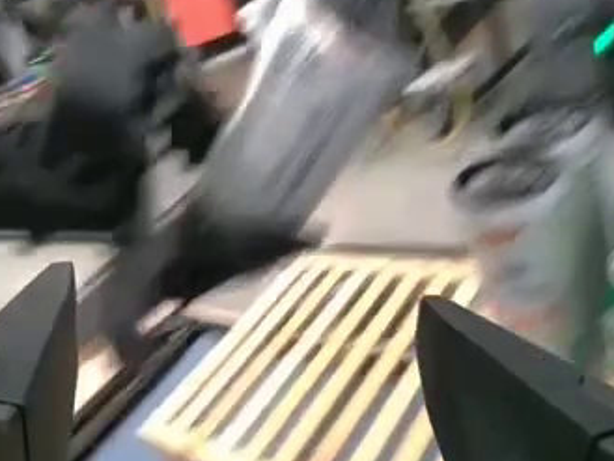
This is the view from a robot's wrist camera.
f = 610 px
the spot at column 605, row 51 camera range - 252.5 cm
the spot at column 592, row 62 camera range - 283.6 cm
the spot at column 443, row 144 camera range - 314.2 cm
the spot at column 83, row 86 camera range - 23.6 cm
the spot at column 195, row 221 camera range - 26.3 cm
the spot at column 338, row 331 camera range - 54.2 cm
